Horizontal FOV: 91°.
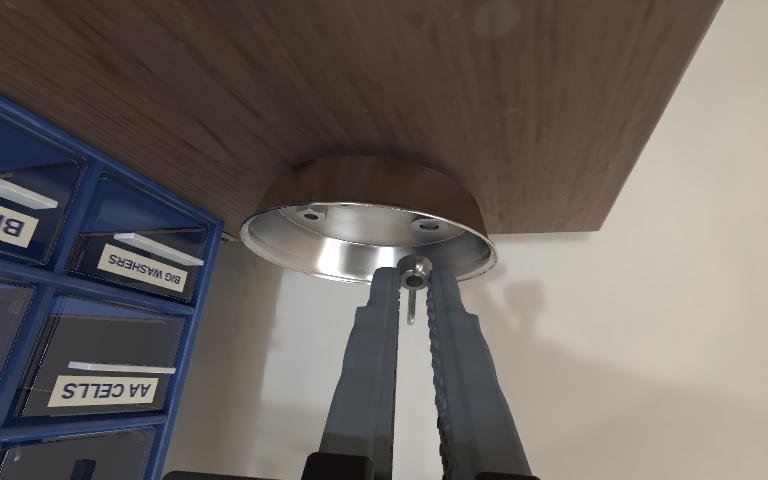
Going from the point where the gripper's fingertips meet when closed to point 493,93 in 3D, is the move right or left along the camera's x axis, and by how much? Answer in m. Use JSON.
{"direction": "right", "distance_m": 0.030}

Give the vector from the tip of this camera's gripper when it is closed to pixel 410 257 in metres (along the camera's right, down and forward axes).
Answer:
(-0.002, -0.013, -0.004)

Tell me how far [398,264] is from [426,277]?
14 mm

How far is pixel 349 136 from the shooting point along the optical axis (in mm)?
184

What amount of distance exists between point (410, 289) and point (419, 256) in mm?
22

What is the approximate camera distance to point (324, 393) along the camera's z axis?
13.31 inches

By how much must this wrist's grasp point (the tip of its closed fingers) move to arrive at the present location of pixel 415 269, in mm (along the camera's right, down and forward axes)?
(-1, -9, -23)

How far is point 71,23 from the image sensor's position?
0.134 meters

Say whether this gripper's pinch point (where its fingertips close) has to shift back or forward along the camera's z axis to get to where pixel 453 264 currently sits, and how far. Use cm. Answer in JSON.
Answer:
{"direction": "forward", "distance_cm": 9.9}

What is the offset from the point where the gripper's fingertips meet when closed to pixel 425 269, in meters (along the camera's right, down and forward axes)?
(0.004, -0.008, -0.007)

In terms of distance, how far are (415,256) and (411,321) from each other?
2.8cm

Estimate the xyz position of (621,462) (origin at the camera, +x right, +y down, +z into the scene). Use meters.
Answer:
(0.163, 0.152, 0.257)

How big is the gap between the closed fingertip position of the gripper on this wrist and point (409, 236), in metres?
0.109

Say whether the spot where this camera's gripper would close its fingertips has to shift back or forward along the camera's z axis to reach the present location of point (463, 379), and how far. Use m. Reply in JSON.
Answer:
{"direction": "back", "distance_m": 0.072}

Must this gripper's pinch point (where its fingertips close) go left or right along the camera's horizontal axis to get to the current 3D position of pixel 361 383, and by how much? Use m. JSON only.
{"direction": "left", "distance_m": 0.019}

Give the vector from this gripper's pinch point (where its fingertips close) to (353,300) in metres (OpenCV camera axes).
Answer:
(-0.042, 0.038, 0.195)

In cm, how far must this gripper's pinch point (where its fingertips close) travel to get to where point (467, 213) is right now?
4.7

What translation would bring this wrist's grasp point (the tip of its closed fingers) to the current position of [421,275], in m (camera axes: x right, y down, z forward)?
(0.003, -0.005, -0.008)

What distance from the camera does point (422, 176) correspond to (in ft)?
0.581

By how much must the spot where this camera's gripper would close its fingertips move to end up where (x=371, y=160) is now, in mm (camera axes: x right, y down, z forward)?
(-19, -57, 9)
